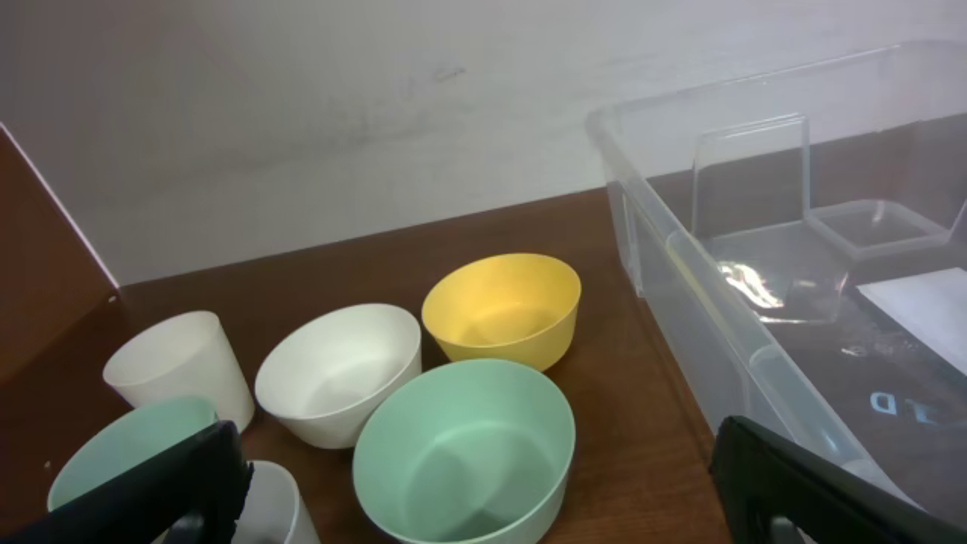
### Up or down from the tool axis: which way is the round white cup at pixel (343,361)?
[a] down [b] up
a

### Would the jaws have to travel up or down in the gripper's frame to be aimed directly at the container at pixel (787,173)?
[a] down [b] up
a

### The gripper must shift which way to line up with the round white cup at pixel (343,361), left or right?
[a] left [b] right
a

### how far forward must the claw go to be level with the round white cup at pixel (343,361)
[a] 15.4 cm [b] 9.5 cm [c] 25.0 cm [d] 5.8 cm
c

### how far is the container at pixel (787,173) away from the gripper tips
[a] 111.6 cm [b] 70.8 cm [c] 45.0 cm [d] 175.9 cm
c

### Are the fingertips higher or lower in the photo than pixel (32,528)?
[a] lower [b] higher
b

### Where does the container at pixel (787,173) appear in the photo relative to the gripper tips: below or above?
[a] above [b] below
a

